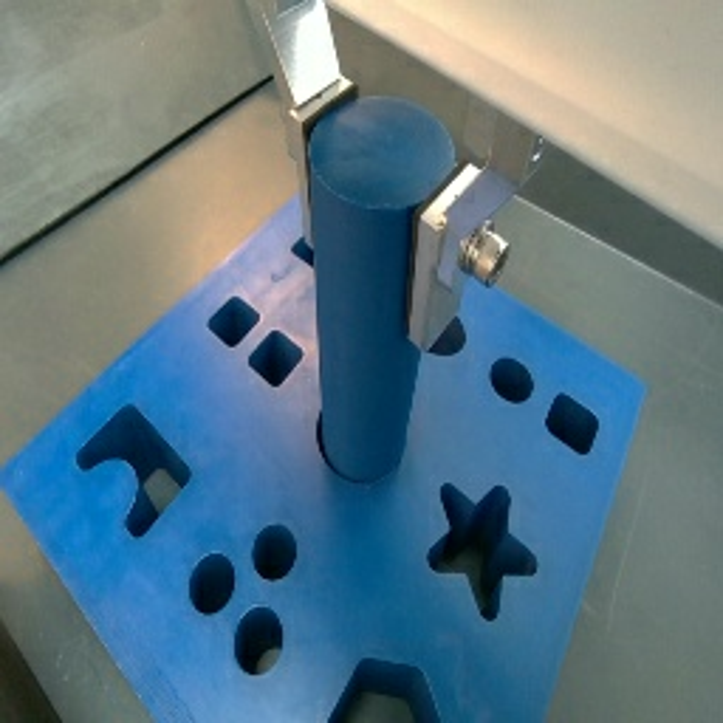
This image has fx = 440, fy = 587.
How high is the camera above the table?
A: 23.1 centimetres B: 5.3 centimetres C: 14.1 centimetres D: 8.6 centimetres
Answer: A
